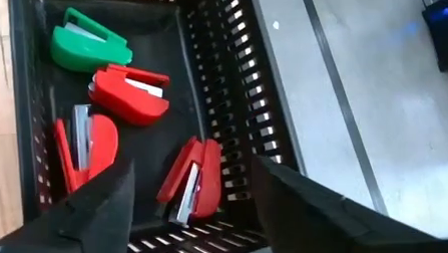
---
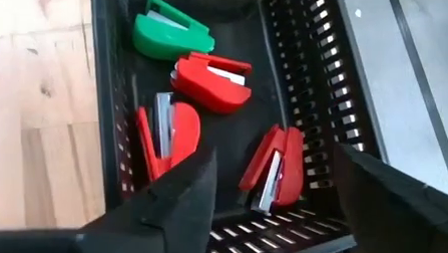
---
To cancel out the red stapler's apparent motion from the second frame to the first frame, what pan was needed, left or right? Left.
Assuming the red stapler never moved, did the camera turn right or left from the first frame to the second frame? Left.
